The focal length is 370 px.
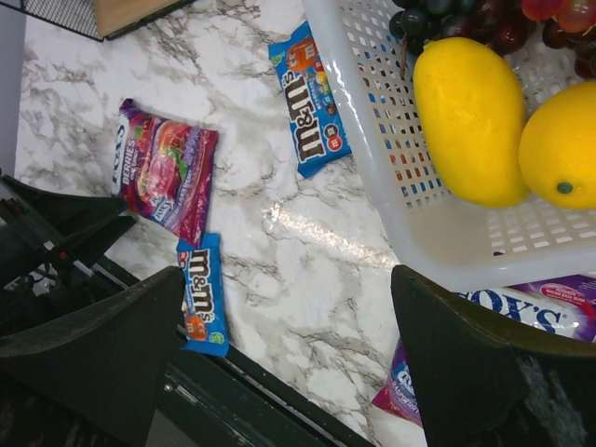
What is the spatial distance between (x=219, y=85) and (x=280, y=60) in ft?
0.295

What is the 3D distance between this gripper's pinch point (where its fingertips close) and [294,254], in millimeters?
225

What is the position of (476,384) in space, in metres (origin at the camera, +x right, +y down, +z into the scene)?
(0.037, 0.034, 0.077)

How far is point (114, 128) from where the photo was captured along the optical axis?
0.484 meters

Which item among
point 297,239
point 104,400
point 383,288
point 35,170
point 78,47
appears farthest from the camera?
point 35,170

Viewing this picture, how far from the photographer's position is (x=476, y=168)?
232mm

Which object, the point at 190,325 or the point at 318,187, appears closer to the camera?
the point at 318,187

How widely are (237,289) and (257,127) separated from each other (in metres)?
0.180

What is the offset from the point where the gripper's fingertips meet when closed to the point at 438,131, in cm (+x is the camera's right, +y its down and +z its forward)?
(9.5, -8.0, 8.7)

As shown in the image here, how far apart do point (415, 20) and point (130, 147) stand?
0.335m

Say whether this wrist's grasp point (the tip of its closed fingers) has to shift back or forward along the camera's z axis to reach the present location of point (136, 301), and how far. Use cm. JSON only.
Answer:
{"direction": "back", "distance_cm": 4.4}

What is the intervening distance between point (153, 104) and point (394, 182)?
0.348 meters

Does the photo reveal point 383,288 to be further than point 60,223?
No

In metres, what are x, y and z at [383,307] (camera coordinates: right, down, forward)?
(0.076, 0.076, 0.335)

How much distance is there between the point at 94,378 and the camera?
0.277 feet

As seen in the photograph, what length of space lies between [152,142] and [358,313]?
0.957 feet

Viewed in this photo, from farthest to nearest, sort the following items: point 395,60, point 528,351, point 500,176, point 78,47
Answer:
point 78,47, point 395,60, point 500,176, point 528,351

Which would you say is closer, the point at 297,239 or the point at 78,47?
the point at 297,239

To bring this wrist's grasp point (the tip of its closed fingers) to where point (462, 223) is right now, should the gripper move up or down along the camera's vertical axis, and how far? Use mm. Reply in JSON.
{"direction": "up", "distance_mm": 21}

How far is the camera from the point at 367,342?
0.347 meters

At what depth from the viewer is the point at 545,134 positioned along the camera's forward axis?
0.630 ft

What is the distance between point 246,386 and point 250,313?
0.094 metres

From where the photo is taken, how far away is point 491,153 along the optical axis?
226 millimetres

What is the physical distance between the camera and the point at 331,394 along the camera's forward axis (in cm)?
37.3

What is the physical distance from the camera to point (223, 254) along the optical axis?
42.0 cm

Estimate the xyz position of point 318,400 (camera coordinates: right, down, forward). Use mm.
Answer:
(18, 184, 382)

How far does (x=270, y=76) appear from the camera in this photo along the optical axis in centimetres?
36.2
